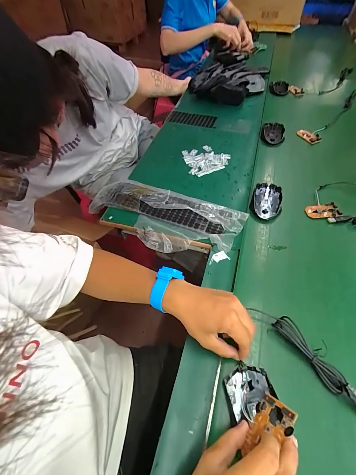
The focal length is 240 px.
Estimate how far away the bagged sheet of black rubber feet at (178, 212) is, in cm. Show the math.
Endpoints: (92, 201), (233, 243)
Real span ≈ 32.0 cm
Apparent span = √((233 - 92)² + (243 - 201)²) = 147 px
Distance = focal length × real span / apparent span = 240 × 32.0 / 147 = 52.2 cm
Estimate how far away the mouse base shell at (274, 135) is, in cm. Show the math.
Endpoints: (260, 134), (284, 134)
Real span ≈ 7.1 cm
Apparent span = 284 - 260 = 24 px
Distance = focal length × real span / apparent span = 240 × 7.1 / 24 = 71.0 cm
